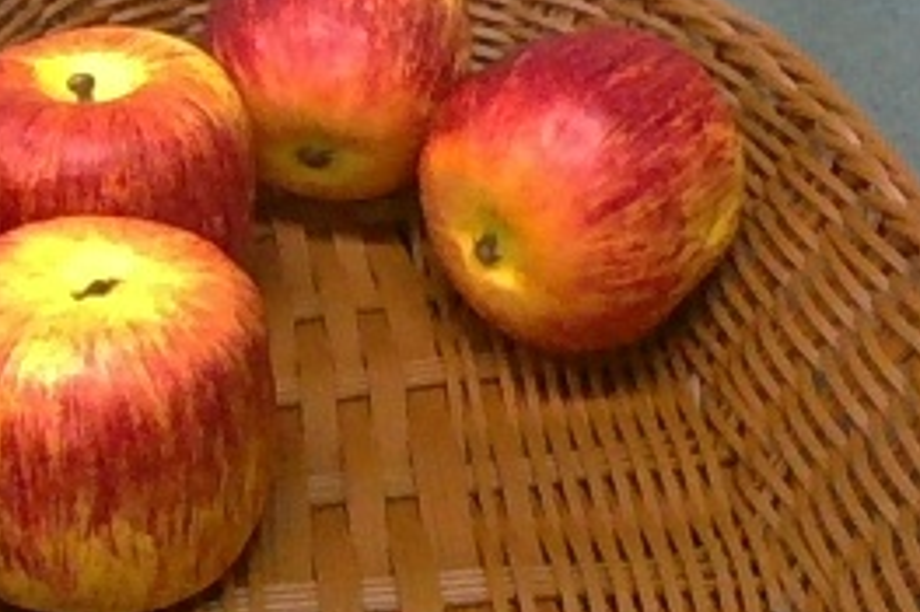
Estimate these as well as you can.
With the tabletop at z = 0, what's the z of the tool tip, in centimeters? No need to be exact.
around 15 cm
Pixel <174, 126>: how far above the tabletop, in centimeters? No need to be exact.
around 7 cm
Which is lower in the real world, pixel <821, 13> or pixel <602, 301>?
pixel <821, 13>
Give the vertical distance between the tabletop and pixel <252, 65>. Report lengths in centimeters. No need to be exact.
around 6 cm
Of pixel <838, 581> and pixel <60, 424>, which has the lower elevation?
pixel <838, 581>
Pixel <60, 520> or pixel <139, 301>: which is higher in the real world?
pixel <139, 301>
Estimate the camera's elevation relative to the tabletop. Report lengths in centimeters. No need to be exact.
around 22 cm
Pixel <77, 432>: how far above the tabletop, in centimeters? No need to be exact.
around 6 cm
